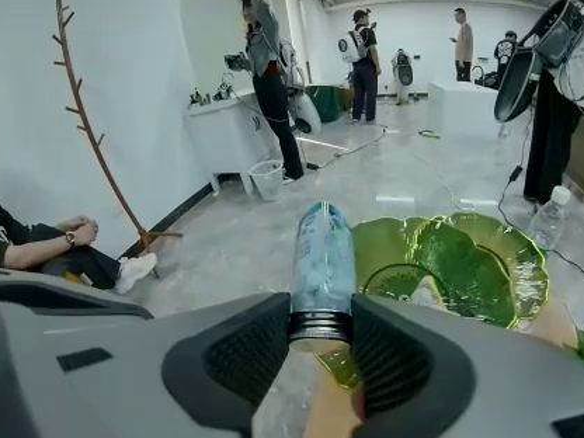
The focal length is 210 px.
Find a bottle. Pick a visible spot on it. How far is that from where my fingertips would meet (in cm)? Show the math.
Where the fingertips would meet: at (308, 290), depth ~ 10.7 cm
Bottle: at (319, 327), depth ~ 9.7 cm
Forward = object depth - fingertip depth = 9.7 - 10.7 = -1.0 cm
Right of the fingertips ~ 0.6 cm
Down from the fingertips ~ 1.7 cm
Straight-line distance = sqrt(forward**2 + right**2 + down**2) = sqrt((-1.0)**2 + 0.6**2 + 1.7**2) = 2.1 cm
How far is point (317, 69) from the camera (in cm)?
429.7
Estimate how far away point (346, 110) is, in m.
3.92
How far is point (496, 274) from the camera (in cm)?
22.7
